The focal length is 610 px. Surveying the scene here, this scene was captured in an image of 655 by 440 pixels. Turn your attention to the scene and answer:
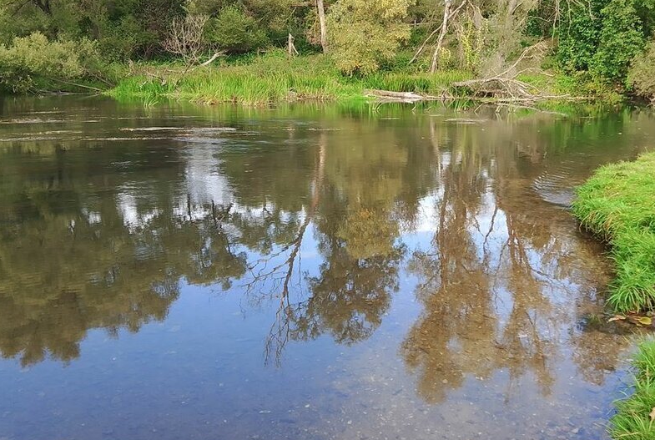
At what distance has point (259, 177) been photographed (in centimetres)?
1068

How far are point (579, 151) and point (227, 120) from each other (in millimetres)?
11340

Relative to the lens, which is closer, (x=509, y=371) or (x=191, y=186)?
(x=509, y=371)

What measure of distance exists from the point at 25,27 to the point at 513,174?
30.9 m

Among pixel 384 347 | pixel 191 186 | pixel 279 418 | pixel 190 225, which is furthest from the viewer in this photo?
pixel 191 186

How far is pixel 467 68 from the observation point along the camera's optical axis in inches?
1146

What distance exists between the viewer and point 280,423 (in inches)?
151

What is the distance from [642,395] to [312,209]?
18.0ft

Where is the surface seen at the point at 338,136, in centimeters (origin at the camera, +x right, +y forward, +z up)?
(29, 1577, 217)

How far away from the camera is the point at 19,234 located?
752 cm

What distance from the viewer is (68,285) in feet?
19.6

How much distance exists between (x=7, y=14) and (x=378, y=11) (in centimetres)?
1998

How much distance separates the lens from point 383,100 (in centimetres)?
2708

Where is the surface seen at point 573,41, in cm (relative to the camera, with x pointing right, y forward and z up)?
(1211, 2926, 879)

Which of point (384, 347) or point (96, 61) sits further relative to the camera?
point (96, 61)

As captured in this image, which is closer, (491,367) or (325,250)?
(491,367)

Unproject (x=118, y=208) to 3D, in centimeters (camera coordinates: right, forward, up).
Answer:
(-293, 865, 16)

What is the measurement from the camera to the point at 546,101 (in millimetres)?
26170

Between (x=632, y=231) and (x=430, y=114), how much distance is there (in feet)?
51.0

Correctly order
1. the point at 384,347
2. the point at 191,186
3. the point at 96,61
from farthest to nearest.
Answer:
the point at 96,61 → the point at 191,186 → the point at 384,347

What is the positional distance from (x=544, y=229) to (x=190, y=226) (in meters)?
4.49

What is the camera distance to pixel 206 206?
29.0 ft

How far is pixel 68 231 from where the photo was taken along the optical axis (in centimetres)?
763
